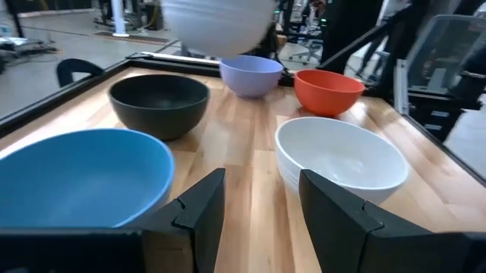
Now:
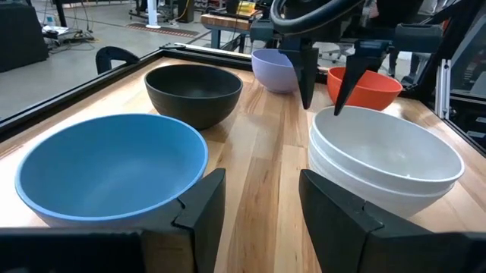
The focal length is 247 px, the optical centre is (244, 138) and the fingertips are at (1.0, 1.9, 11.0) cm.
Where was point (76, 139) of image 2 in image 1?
[33, 160]
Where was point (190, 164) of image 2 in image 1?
[158, 177]
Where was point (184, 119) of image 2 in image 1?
[151, 131]
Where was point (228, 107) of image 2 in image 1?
[196, 116]
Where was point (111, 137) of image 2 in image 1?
[72, 155]
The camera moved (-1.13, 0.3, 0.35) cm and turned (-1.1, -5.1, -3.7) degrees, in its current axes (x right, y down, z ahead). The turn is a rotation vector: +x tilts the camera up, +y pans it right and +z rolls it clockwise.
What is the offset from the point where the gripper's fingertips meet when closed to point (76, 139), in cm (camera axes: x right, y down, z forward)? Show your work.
Same point in image 1: (33, 160)
Lens distortion: small
Corrected for the turn = (33, 160) rotated by (1.1, 5.1, 3.7) degrees = (68, 142)
Shift in x = 68 - 76 = -8 px, too small to triangulate
Depth by eye ~ 23.2 cm
Right of the camera ~ -16.0 cm
Down from the camera ~ 0.1 cm
Offset = (right, down, depth) - fingertips = (-16.0, 0.1, 23.2) - (1.0, 1.9, 11.0) = (-17.0, -1.8, 12.2) cm
Between the fingers? no
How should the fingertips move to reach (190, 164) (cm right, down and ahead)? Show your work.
Same point in image 1: (158, 177)
Lens distortion: small
Corrected for the turn = (158, 177) rotated by (1.1, 5.1, 3.7) degrees = (180, 166)
Shift in x = 180 - 190 = -10 px
Pixels from centre = 180 - 244 = -64 px
Depth = (focal length * move right - pixels from centre * move ahead) / shift = (247 * (-1.13) - (-64) * 0.35) / (-10) = (-279.11 - (-22.4)) / (-10) = -256.71 / (-10) = 25.7 cm
Right of the camera = (x - centre x) * depth / focal length = (190 - 244) * 25.7 / 247 = -5.6 cm
Down from the camera = (y - centre y) * depth / focal length = (164 - 138) * 25.7 / 247 = 2.7 cm
Offset = (right, down, depth) - fingertips = (-5.6, 2.7, 25.7) - (1.0, 1.9, 11.0) = (-6.6, 0.8, 14.7) cm
Between the fingers? no
